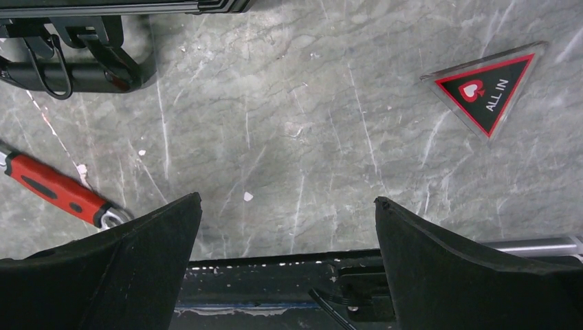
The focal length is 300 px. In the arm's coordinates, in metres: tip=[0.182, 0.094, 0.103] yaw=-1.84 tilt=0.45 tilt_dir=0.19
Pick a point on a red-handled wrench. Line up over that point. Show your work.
Red-handled wrench: at (53, 185)
Going straight down, the gripper lands at: (316, 132)
Error right in the picture ≈ -0.261 m
Error up in the picture ≈ -0.070 m
Picture right, in the arm's axes = (cos(yaw), sin(yaw)) = (cos(-1.84), sin(-1.84)) = (-0.266, -0.964)
Picture up, in the arm's axes = (-sin(yaw), cos(yaw)) = (0.964, -0.266)
Move = error right * picture right + error up * picture up = -0.261 * (-0.266, -0.964) + (-0.070) * (0.964, -0.266) = (0.002, 0.270) m
Goal = tip + move = (0.182, 0.094) + (0.002, 0.270) = (0.184, 0.364) m
Length of the move = sqrt(0.002^2 + 0.270^2) = 0.270 m
Lined up already (within 0.02 m)? 0.270 >= 0.02, so no
